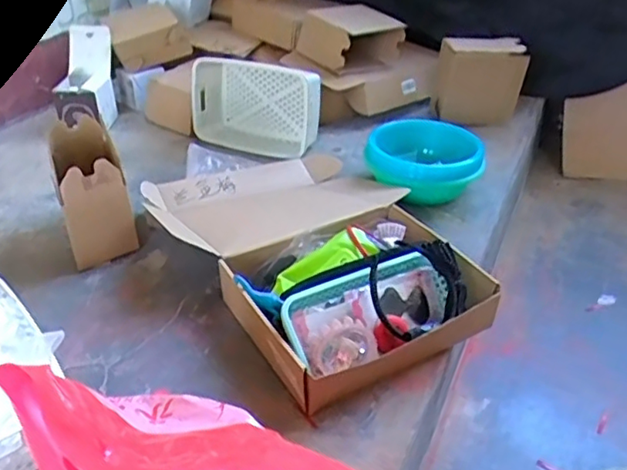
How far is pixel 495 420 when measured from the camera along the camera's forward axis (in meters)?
1.004

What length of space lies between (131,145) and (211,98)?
233 millimetres

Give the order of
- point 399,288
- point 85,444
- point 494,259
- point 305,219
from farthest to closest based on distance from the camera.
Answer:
point 494,259, point 305,219, point 399,288, point 85,444

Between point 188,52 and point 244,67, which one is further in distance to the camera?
point 188,52

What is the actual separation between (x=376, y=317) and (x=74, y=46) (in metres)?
1.223

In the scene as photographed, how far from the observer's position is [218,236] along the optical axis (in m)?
1.167

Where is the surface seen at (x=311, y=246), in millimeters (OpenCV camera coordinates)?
(-4, 20, 1017)

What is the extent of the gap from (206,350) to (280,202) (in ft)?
1.483

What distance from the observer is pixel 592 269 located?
1358mm

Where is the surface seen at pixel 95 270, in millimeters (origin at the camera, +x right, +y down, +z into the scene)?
(-372, 60, 1023)

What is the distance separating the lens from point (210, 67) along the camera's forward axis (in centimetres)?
149.7

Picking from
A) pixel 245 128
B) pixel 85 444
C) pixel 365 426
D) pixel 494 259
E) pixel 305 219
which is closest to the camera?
pixel 85 444

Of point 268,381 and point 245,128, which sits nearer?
point 268,381

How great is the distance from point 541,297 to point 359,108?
0.685 meters

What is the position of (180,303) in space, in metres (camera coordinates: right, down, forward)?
(-0.214, 0.110, 0.962)

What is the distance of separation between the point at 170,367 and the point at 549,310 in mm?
817

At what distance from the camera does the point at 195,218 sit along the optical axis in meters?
1.187

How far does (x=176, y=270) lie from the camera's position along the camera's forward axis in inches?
41.66

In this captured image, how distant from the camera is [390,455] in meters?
0.725

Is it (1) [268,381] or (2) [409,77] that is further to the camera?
(2) [409,77]

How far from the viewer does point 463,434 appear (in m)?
0.988

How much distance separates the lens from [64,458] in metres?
0.401

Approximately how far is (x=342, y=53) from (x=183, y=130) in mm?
458
